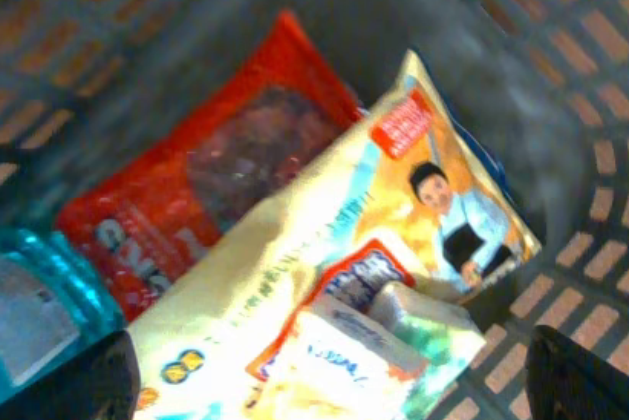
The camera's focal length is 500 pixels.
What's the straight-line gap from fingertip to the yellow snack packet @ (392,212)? 12.6 centimeters
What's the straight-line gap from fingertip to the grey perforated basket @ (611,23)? 18.9 centimeters
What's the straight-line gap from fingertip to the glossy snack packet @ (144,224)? 17.2 centimeters
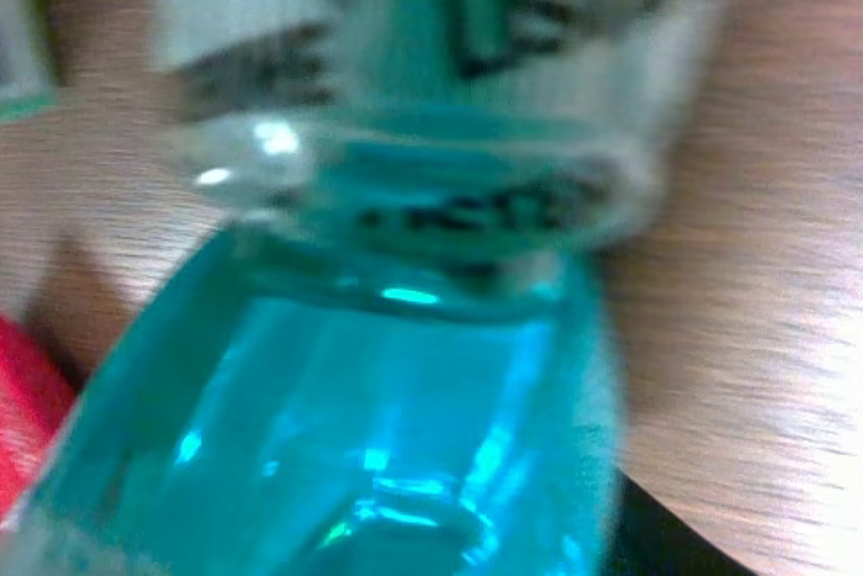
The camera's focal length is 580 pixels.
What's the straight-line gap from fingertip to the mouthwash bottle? 5.2 centimeters
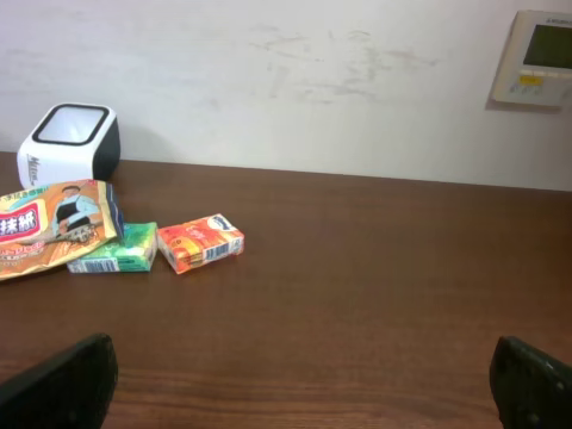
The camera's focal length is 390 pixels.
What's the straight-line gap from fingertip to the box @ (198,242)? 30.9 centimeters
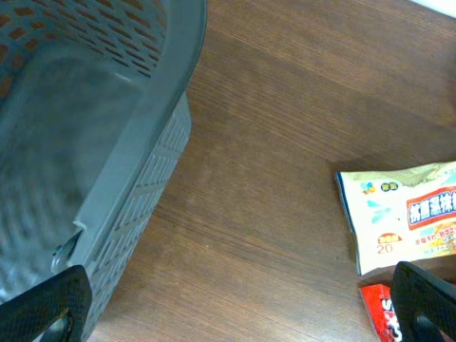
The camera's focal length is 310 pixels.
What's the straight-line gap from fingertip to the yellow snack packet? 38.2 centimeters
